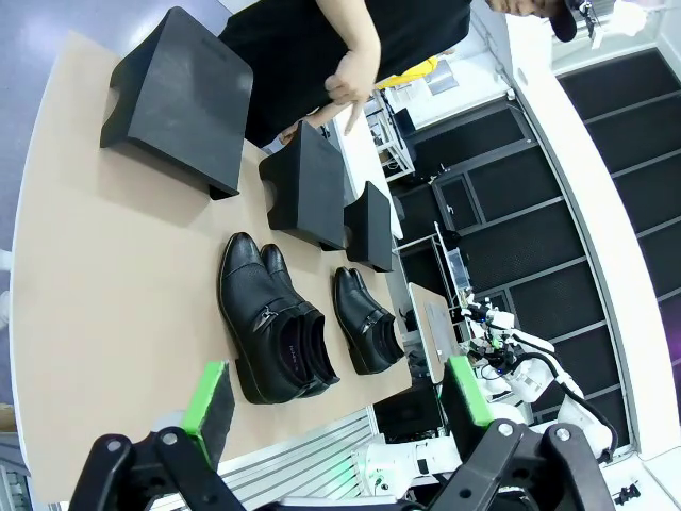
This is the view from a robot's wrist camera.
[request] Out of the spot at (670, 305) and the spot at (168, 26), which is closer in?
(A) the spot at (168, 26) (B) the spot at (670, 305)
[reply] A
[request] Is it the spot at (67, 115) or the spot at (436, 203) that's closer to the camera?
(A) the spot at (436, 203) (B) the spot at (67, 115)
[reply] B
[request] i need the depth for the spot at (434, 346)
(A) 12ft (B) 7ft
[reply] B
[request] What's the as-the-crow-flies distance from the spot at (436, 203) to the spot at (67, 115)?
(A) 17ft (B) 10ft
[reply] A
